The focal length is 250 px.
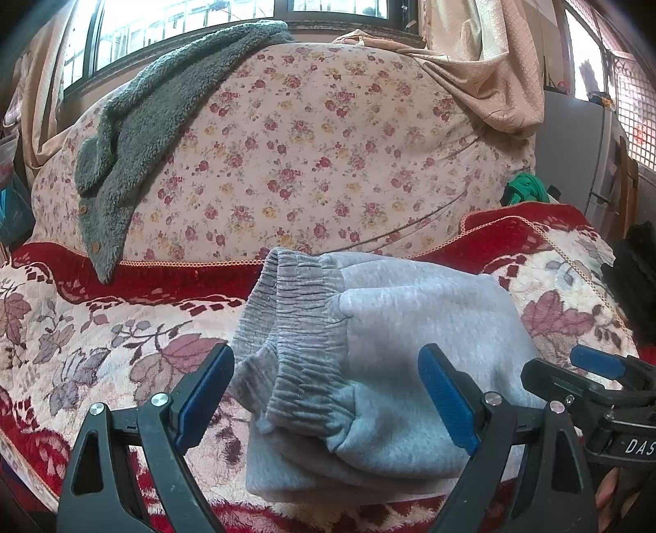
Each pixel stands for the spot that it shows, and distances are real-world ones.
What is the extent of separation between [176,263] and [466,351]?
50.7 cm

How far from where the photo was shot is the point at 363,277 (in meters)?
0.19

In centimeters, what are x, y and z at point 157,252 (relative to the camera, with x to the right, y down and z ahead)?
(-35.4, -4.7, 44.2)

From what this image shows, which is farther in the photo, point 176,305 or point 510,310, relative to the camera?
point 176,305

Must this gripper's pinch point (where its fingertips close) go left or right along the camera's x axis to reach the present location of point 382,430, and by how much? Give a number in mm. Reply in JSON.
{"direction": "right", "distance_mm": 31}

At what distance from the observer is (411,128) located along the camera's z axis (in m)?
0.48

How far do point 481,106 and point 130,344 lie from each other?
85.9cm

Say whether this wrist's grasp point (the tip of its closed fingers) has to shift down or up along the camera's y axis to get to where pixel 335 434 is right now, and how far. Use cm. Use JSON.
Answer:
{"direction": "down", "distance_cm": 5.0}

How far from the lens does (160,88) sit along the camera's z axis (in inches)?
14.22

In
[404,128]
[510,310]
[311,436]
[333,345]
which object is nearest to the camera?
[311,436]

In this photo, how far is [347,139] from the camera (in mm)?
480

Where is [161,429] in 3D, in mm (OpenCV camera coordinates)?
(-47, 45, 51)

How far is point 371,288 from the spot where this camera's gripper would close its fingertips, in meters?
0.06

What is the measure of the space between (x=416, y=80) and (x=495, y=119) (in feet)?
0.69

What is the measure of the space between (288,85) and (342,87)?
0.386 ft

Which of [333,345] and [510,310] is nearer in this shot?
[333,345]

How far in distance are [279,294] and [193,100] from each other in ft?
1.65

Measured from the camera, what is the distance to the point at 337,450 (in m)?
0.11

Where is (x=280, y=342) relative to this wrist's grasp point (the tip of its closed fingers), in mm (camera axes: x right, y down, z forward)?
(-30, 9, 29)

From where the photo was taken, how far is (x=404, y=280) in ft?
0.63

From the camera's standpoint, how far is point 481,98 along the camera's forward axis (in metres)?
0.43

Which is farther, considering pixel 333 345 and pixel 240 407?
pixel 240 407

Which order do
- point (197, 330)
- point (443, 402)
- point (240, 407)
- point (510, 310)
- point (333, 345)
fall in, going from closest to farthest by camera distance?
point (443, 402)
point (333, 345)
point (510, 310)
point (240, 407)
point (197, 330)

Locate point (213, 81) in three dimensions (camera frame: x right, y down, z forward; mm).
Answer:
(-243, -416, 381)

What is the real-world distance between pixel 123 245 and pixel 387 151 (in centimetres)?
63.2

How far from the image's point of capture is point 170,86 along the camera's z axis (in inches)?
14.30

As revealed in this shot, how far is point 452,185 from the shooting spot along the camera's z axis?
0.50 meters
